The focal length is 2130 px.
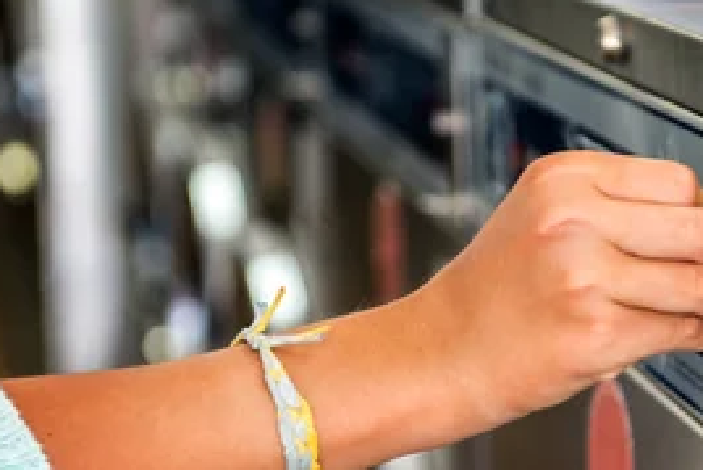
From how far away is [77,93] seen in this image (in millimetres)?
4008

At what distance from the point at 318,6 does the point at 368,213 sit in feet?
1.10

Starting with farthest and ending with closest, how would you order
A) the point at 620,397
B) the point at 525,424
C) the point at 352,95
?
the point at 352,95, the point at 525,424, the point at 620,397

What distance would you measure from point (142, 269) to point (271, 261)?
4.47 feet

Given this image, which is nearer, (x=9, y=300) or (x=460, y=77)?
(x=460, y=77)

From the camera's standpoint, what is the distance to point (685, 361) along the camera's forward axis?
3.39ft

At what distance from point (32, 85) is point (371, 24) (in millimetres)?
2210

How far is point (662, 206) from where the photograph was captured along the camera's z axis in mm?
843

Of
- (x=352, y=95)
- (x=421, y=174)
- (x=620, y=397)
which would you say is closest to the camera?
(x=620, y=397)

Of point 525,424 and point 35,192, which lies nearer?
point 525,424

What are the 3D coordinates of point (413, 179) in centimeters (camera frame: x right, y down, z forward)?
(5, -5, 177)

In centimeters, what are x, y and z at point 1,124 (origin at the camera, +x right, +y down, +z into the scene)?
(-77, -24, 475)

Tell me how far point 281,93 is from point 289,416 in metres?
1.67

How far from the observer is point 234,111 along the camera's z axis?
9.96ft

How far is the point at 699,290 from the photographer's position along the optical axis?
2.80ft

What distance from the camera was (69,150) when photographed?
406 cm

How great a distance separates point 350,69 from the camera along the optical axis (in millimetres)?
2114

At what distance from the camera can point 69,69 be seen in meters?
4.01

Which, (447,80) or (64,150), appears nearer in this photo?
(447,80)

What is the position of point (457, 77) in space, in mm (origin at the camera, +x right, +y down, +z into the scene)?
(79, -116, 1577)

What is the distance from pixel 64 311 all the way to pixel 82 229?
158 millimetres

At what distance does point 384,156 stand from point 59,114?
2.19m

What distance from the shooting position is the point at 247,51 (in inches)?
115
